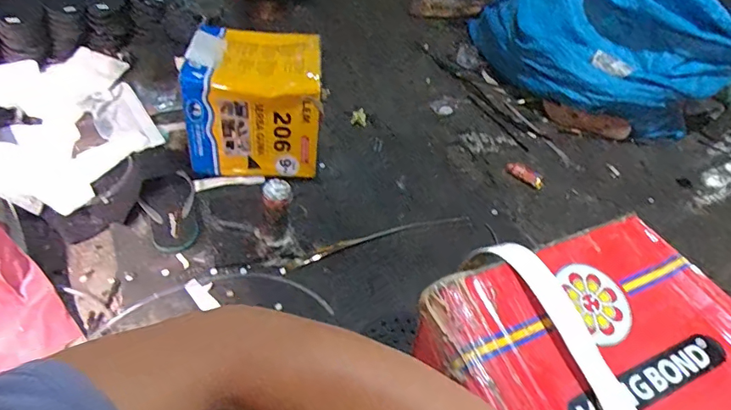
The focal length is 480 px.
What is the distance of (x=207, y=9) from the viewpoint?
153.2 cm

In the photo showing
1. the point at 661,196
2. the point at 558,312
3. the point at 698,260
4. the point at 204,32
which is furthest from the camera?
the point at 661,196

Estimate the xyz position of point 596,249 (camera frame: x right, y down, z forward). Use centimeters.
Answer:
(19.6, 3.8, 40.8)

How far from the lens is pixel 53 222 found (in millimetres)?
836

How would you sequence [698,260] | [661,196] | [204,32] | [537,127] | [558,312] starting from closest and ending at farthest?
[558,312], [204,32], [698,260], [661,196], [537,127]

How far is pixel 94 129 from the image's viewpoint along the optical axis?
102.1 cm

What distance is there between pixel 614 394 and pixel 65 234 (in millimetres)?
866

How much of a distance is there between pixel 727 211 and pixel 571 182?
0.364 meters

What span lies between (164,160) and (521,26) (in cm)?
94.9

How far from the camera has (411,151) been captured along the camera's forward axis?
110.9 centimetres

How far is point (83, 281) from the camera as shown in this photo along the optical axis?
2.679 feet

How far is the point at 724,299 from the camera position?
397mm

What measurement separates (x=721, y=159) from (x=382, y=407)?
1376 mm

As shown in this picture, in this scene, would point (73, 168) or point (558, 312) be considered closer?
point (558, 312)

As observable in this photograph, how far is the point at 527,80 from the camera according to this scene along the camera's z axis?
129.9cm

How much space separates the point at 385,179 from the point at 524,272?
699mm

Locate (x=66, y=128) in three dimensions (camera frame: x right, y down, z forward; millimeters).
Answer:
(-615, -158, 992)

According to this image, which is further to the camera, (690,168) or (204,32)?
(690,168)

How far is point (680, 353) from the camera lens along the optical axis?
36.5cm

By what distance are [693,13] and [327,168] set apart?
0.855 metres

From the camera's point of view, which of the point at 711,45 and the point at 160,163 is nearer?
the point at 160,163

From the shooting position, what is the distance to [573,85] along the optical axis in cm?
120.9

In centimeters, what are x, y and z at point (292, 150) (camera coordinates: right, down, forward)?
(-14.4, -10.9, 96.0)
